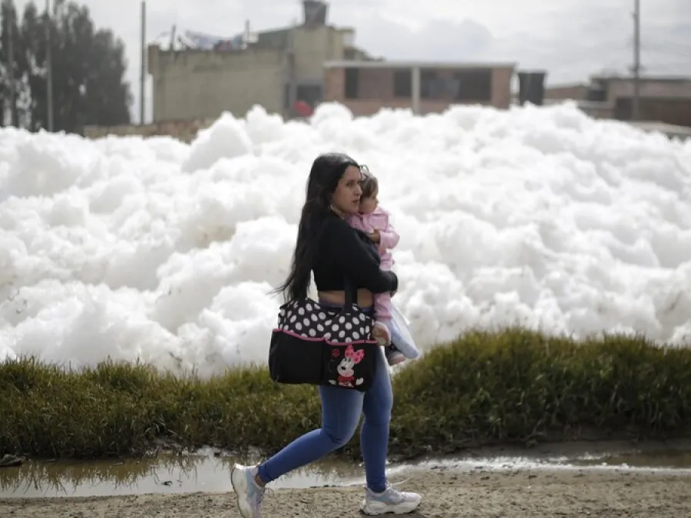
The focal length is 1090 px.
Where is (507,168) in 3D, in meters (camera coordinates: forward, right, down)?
(10.14, 1.51, -0.84)

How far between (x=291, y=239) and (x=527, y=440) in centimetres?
277

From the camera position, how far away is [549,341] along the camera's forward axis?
7091 mm

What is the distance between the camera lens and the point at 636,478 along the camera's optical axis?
221 inches

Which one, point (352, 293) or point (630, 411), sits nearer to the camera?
point (352, 293)

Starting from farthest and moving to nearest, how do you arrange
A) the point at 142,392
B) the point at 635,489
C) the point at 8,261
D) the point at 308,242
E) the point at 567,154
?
1. the point at 567,154
2. the point at 8,261
3. the point at 142,392
4. the point at 635,489
5. the point at 308,242

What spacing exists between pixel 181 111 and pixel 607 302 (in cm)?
3453

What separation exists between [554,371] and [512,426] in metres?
0.56

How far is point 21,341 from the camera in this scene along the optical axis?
715cm

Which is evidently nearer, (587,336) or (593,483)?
(593,483)

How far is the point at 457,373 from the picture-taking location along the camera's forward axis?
6641 mm

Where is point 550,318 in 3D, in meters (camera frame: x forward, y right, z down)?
(7.90, 1.49, 0.43)

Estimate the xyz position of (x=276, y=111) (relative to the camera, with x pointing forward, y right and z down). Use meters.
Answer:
(40.56, -2.59, -5.49)

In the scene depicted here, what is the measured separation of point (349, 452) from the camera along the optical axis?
5949mm

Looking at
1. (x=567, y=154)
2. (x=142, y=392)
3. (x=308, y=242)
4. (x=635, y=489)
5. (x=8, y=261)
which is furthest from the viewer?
(x=567, y=154)

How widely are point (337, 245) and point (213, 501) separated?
4.86ft

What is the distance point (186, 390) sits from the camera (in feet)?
21.0

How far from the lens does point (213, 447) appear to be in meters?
6.05

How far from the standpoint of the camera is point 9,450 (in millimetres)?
5803

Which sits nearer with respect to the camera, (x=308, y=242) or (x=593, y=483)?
(x=308, y=242)

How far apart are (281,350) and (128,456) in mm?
1978

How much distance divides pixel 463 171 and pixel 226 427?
4.71 meters

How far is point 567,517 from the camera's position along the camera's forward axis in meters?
4.70
